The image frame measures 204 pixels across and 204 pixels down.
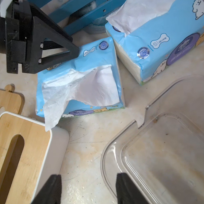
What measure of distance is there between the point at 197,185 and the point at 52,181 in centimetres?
19.6

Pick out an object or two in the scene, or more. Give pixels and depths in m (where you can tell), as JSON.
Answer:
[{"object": "tissue box", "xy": [8, 166], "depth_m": 0.205}, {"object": "clear plastic container", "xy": [196, 155]}]

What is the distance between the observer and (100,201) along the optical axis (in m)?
0.209

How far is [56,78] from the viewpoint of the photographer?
0.213 m

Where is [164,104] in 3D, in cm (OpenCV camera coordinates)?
(9.6, 0.4, 22.7)

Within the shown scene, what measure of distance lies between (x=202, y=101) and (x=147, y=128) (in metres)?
0.084

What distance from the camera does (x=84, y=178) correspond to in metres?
0.222

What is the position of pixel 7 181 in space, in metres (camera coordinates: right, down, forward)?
(-0.153, 0.120, 0.201)

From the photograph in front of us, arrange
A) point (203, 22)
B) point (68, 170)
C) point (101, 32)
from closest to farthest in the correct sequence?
point (203, 22), point (68, 170), point (101, 32)

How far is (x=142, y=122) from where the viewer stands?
22.7cm

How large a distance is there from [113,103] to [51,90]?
3.89 inches

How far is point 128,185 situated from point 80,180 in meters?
0.167

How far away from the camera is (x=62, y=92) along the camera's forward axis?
0.629ft

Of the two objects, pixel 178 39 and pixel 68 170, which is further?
pixel 68 170

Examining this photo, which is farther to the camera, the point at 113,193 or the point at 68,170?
the point at 68,170

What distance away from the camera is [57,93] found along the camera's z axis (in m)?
0.200

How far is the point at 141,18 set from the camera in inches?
8.13

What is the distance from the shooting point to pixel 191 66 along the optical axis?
23.3 cm
